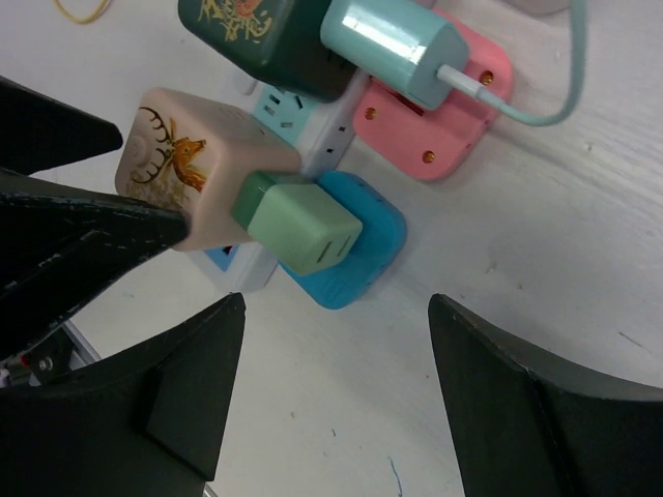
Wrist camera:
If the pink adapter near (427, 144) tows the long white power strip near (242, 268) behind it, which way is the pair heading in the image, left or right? right
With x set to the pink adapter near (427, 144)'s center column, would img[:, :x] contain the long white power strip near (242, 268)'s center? yes
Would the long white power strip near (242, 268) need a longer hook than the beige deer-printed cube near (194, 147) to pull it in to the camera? yes
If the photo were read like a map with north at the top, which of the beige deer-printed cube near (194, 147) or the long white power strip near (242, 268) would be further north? the beige deer-printed cube
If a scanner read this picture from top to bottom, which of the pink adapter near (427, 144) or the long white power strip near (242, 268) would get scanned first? the pink adapter
